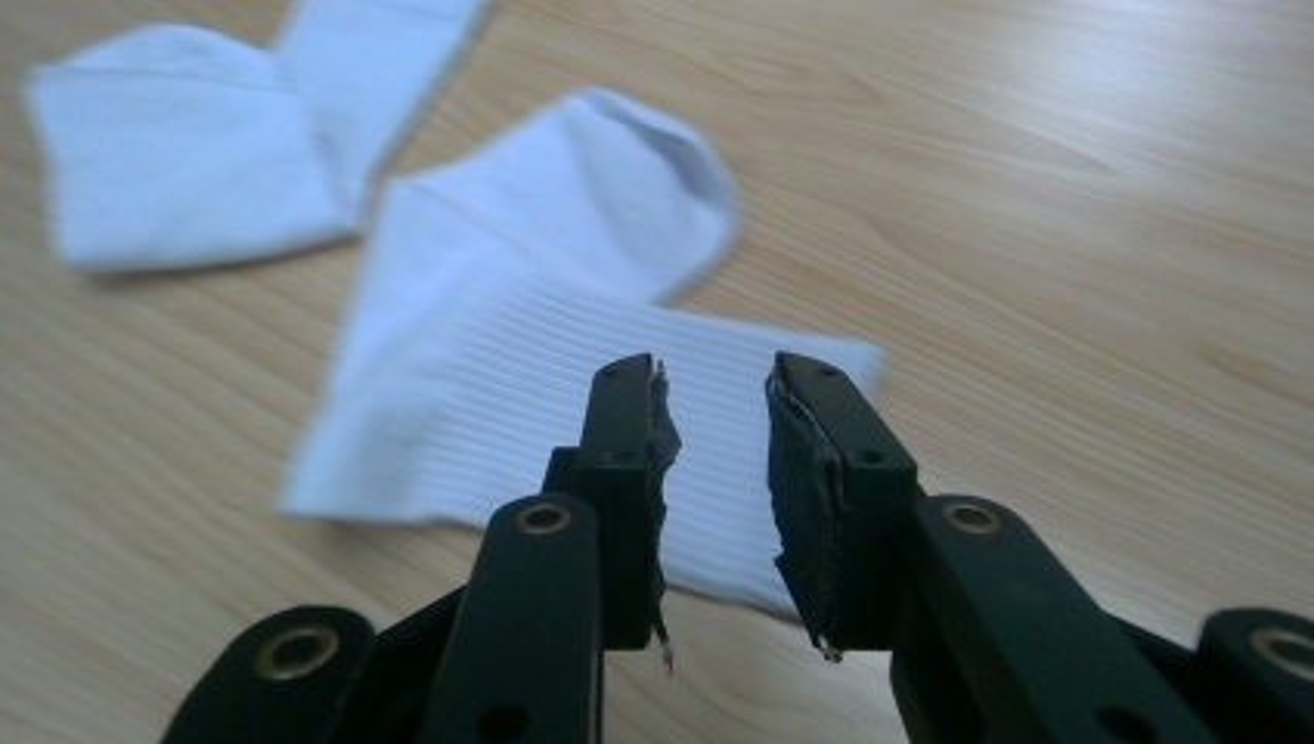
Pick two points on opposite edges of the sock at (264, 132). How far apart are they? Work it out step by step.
True size ≈ 12.7 cm
Edge pixels: (47, 168), (417, 107)
Size in pixels = √((417 − 47)² + (168 − 107)²) = 375 px
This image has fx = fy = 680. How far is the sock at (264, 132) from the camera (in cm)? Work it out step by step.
Depth = focal length × true size ÷ size in pixels = 680 × 12.7 ÷ 375 = 23.0 cm
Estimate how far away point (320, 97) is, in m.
0.24
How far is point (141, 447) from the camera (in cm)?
18.6
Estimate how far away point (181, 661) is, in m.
0.16
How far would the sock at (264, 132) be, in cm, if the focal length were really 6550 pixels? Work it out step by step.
Depth = focal length × true size ÷ size in pixels = 6550 × 12.7 ÷ 375 = 221.8 cm
